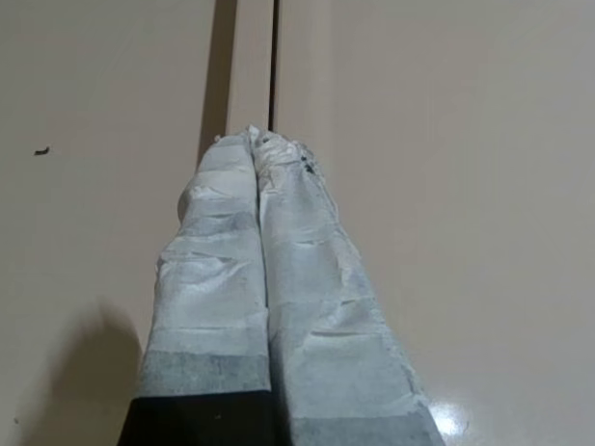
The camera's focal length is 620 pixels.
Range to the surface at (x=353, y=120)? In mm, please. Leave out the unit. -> 259
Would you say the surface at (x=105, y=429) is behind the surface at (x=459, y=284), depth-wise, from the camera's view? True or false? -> False.
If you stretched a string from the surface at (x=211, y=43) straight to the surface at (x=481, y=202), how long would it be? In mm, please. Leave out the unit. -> 130
